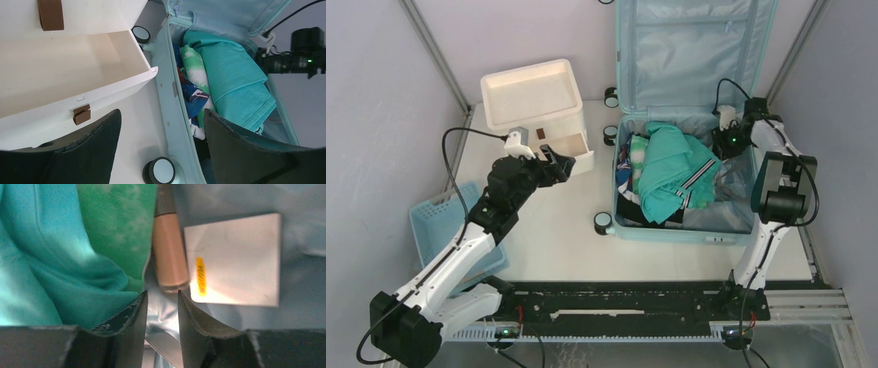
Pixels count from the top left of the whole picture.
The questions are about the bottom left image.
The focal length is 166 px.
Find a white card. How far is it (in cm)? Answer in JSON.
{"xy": [234, 260], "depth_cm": 14.7}
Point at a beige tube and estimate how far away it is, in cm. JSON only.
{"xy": [169, 257], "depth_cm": 14.3}
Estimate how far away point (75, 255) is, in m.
0.09
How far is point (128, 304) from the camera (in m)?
0.11
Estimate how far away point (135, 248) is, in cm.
13.0
